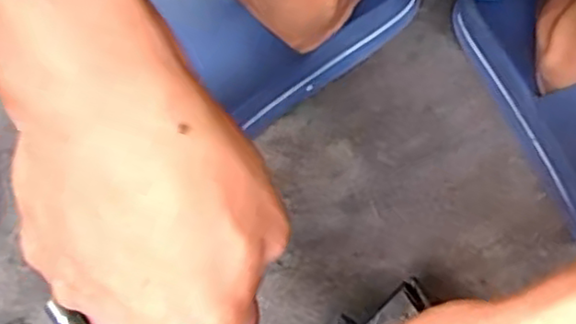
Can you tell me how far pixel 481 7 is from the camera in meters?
0.47

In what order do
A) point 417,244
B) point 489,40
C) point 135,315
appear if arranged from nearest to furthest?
1. point 135,315
2. point 417,244
3. point 489,40

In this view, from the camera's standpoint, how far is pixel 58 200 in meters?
0.23

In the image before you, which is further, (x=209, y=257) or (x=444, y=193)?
(x=444, y=193)

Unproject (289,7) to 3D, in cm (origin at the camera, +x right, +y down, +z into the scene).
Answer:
(0.1, -9.4, 41.0)

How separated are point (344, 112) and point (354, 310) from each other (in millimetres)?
143

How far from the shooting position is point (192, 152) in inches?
8.51

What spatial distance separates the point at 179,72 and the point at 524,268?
0.872 feet

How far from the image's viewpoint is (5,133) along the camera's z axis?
48.9 centimetres

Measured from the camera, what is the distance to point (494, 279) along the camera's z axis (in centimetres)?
39.3

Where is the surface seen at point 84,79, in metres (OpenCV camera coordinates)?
(-0.061, -0.025, 0.206)

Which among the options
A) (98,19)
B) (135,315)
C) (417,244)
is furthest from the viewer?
(417,244)

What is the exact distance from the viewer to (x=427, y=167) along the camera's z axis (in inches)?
17.23

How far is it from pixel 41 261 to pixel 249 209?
75 mm

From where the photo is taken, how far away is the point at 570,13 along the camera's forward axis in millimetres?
347

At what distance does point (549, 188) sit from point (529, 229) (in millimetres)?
30

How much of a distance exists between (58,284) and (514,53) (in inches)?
13.05

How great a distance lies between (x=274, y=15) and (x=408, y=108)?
0.384 ft

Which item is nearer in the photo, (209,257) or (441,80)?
(209,257)

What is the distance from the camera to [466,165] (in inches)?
17.09

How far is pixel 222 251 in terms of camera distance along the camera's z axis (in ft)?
0.74

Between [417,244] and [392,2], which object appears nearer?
[417,244]

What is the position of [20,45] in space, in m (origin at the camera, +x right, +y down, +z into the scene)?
(-0.083, -0.036, 0.215)
